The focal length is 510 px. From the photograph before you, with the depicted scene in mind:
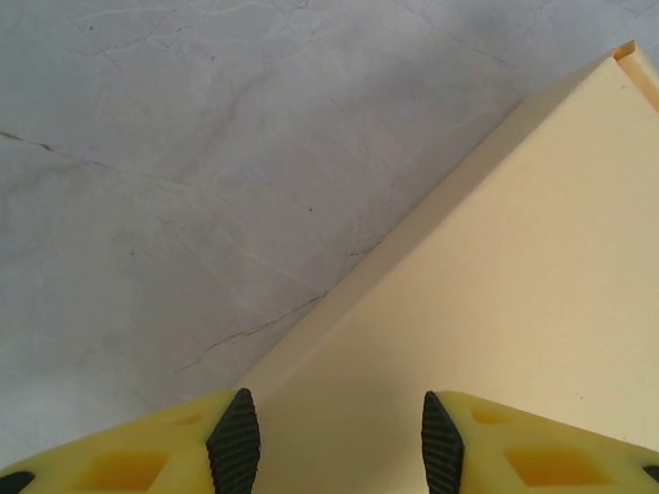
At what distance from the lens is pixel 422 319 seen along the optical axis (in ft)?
0.35

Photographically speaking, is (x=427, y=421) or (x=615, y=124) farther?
(x=615, y=124)

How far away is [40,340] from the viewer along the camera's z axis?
122 millimetres

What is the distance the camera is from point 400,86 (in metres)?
0.15

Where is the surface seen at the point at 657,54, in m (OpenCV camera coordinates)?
(0.118, -0.069, 0.177)

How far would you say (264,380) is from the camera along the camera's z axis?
4.44 inches

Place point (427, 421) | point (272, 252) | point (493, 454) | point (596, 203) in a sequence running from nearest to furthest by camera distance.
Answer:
point (493, 454), point (427, 421), point (596, 203), point (272, 252)

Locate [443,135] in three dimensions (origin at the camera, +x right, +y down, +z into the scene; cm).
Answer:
(3.5, -3.4, 15.3)

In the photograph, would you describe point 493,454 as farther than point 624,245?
No

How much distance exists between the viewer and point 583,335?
11.3cm

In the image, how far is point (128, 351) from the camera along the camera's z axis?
128 millimetres

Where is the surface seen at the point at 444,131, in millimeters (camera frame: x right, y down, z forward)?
(35, -35, 153)

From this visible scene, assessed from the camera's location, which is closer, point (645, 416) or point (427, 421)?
point (427, 421)

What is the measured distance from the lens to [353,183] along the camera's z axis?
14.4 centimetres

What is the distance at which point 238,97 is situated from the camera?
0.14m

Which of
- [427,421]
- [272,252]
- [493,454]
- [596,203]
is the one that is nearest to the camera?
[493,454]

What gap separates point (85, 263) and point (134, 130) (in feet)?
0.12

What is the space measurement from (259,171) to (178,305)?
0.04 meters

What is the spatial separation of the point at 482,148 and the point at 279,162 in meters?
0.06

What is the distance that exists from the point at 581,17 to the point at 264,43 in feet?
0.36

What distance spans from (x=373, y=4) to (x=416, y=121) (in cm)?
3.7

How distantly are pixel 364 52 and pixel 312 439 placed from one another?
0.348 ft

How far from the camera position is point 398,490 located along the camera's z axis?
10.5cm
